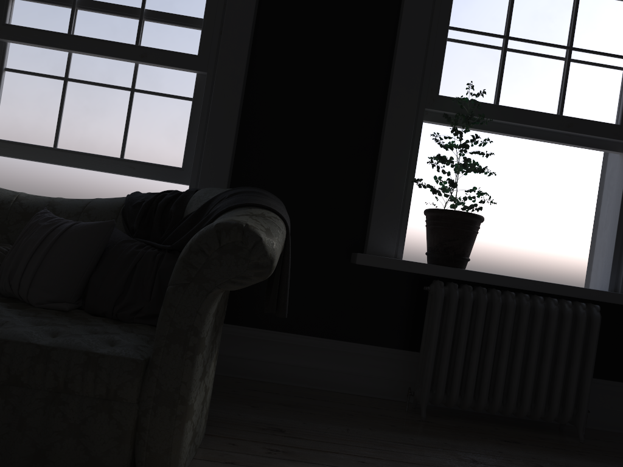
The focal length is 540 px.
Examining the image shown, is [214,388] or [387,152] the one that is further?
[387,152]

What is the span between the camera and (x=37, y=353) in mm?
1844

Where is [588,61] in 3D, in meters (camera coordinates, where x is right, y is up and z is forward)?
(1.82, 1.20, 3.54)

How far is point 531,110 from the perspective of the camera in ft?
11.5

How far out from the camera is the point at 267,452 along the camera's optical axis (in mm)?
2300

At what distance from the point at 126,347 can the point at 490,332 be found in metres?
2.16

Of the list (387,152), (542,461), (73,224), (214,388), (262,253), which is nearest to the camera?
(262,253)

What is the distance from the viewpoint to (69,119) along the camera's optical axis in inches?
136

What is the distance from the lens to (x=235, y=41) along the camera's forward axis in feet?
11.1

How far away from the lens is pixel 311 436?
2.58 meters

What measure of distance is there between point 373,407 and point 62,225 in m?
2.02

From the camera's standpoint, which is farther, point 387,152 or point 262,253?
point 387,152

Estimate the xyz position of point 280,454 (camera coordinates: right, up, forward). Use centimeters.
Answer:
(-13, -90, 230)

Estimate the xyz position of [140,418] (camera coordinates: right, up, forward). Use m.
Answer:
(-0.59, -0.60, 1.86)

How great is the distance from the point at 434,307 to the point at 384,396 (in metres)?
0.72

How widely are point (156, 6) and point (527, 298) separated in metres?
2.93

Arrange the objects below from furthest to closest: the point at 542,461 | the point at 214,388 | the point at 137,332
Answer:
the point at 214,388 → the point at 542,461 → the point at 137,332

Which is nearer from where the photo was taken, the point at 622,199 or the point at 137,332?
the point at 137,332

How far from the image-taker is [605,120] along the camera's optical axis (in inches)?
139

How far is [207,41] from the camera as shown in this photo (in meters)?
3.42

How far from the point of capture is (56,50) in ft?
11.4

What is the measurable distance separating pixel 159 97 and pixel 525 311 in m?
2.64

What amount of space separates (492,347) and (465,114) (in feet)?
4.85
